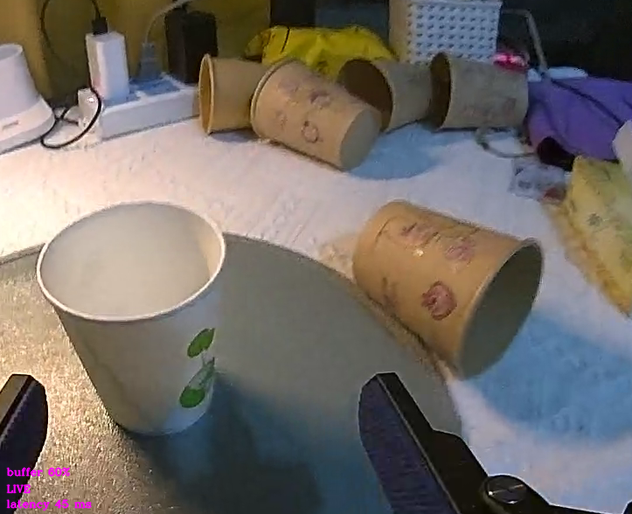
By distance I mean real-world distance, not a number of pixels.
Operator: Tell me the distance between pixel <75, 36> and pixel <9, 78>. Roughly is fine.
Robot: Roughly 8cm
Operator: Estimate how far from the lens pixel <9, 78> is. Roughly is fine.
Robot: Roughly 42cm
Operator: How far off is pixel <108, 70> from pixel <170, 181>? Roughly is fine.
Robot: Roughly 14cm
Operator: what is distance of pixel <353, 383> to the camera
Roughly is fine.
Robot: Roughly 25cm
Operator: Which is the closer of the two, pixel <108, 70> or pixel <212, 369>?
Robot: Pixel <212, 369>
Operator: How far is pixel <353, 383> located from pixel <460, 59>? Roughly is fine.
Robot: Roughly 32cm
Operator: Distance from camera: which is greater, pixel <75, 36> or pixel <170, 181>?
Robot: Pixel <75, 36>
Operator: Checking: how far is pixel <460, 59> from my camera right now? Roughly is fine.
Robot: Roughly 44cm
